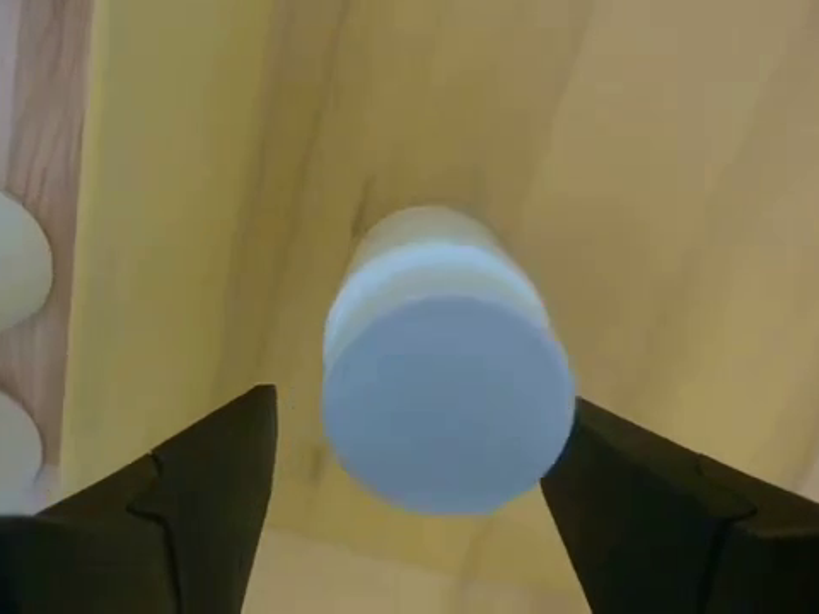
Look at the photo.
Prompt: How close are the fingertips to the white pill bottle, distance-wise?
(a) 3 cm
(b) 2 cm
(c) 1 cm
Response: (a)

